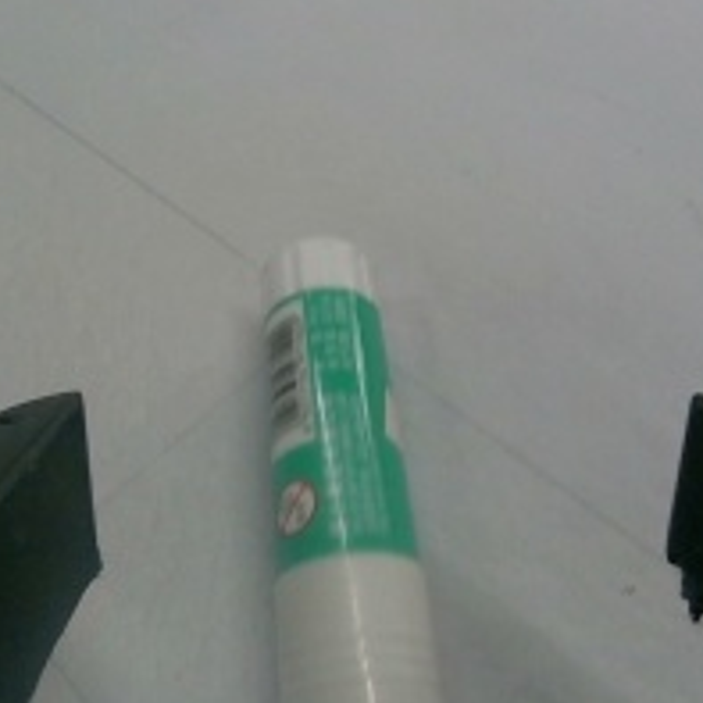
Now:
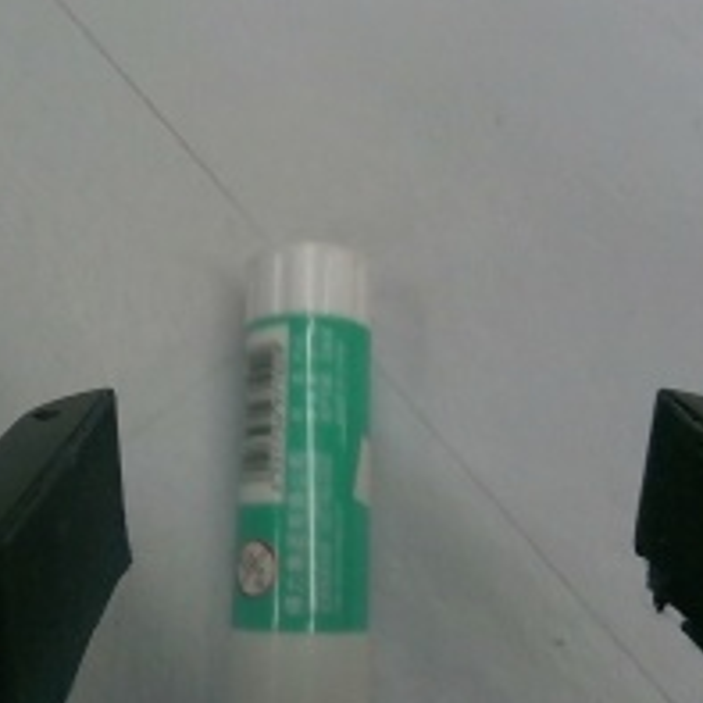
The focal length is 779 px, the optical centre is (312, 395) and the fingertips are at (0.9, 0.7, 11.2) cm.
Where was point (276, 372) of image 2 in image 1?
[296, 337]
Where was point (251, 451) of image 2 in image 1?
[279, 410]
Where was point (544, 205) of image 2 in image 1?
[521, 226]
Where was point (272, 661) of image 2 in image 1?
[321, 586]
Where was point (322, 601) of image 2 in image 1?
[367, 522]
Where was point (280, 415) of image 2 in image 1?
[303, 370]
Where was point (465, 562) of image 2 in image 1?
[512, 524]
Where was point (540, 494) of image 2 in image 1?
[574, 452]
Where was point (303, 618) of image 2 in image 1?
[349, 539]
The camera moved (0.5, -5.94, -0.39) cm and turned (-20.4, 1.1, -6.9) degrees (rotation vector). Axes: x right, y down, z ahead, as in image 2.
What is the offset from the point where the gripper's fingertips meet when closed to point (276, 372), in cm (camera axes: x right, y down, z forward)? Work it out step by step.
Same point in image 1: (296, 337)
Lens distortion: small
Corrected for the turn = (296, 337) rotated by (20.4, -1.1, 6.9) degrees = (304, 35)
Shift in y = 35 - 372 = -337 px
Pixels from centre = 35 - 395 = -360 px
Depth = (focal length × move down - pixels from centre × move ahead) / shift = (779 × (-5.94) - (-360) × (-0.39)) / (-337) = (-4627.26 - 140.4) / (-337) = -4767.66 / (-337) = 14.1 cm
Right of the camera = (x - centre x) × depth / focal length = (276 - 312) × 14.1 / 779 = -0.7 cm
Down from the camera = (y - centre y) × depth / focal length = (372 - 395) × 14.1 / 779 = -0.4 cm
Offset = (right, down, depth) - fingertips = (-0.7, -0.4, 14.1) - (0.9, 0.7, 11.2) = (-1.6, -1.1, 2.9) cm
Is that point where the fingertips would close? no
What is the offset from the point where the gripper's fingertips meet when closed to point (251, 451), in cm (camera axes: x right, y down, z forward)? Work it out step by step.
Same point in image 1: (279, 410)
Lens distortion: small
Corrected for the turn = (279, 410) rotated by (20.4, -1.1, 6.9) degrees = (277, 117)
Shift in y = 117 - 451 = -334 px
Pixels from centre = 117 - 395 = -278 px
Depth = (focal length × move down - pixels from centre × move ahead) / shift = (779 × (-5.94) - (-278) × (-0.39)) / (-334) = (-4627.26 - 108.42) / (-334) = -4735.68 / (-334) = 14.2 cm
Right of the camera = (x - centre x) × depth / focal length = (251 - 312) × 14.2 / 779 = -1.1 cm
Down from the camera = (y - centre y) × depth / focal length = (451 - 395) × 14.2 / 779 = 1.0 cm
Offset = (right, down, depth) - fingertips = (-1.1, 1.0, 14.2) - (0.9, 0.7, 11.2) = (-2.0, 0.3, 3.0) cm
Is that point where the fingertips would close? no
